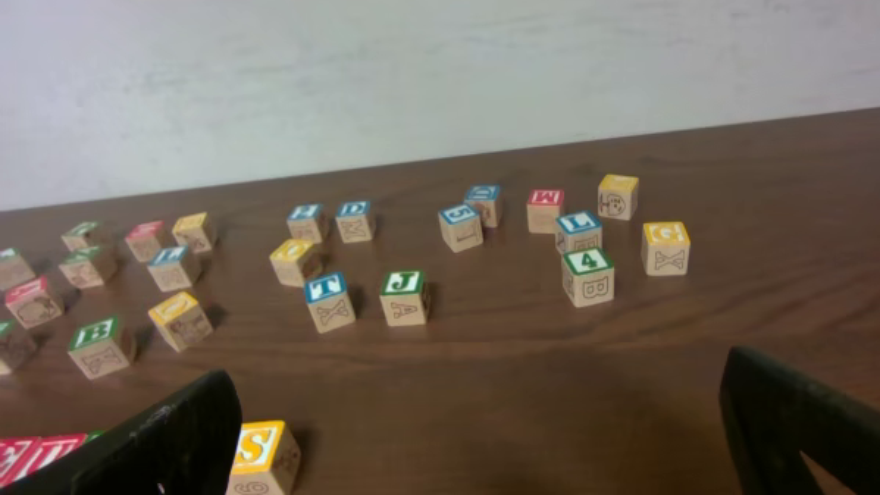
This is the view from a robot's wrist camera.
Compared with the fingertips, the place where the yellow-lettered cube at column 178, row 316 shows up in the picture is higher.
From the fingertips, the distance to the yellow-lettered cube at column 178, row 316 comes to 34.5 cm.
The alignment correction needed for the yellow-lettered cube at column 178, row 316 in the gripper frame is 22.0 cm to the left and 14.0 cm down.
